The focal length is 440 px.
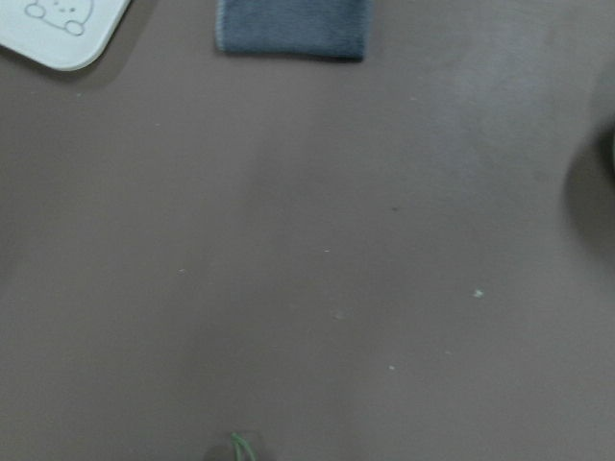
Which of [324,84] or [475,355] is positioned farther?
[324,84]

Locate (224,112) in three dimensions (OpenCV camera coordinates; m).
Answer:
(-0.069, -0.095, 0.365)

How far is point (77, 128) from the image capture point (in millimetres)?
374

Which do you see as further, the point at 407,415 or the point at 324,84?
the point at 324,84

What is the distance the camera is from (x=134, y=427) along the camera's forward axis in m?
0.339

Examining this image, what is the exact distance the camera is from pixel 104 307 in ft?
1.157

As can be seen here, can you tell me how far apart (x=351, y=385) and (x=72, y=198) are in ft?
0.884

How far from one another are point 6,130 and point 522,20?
1.435 feet

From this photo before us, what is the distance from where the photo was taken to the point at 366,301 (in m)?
0.336

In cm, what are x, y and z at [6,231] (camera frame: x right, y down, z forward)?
(-25.1, 0.2, 36.8)

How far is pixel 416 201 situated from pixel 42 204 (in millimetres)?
305

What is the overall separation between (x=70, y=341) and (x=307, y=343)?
18.9 cm

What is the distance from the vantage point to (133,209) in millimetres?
361

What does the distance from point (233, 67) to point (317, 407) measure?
27.8 cm

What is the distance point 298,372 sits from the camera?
33.4 centimetres

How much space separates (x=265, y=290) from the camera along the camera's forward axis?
0.344m

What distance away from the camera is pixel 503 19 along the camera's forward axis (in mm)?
355

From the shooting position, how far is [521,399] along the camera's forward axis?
31.9 cm

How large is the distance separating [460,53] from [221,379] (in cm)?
31.7

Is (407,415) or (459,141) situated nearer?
(407,415)

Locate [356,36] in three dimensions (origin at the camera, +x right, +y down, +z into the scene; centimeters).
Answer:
(3.8, -15.3, 35.2)
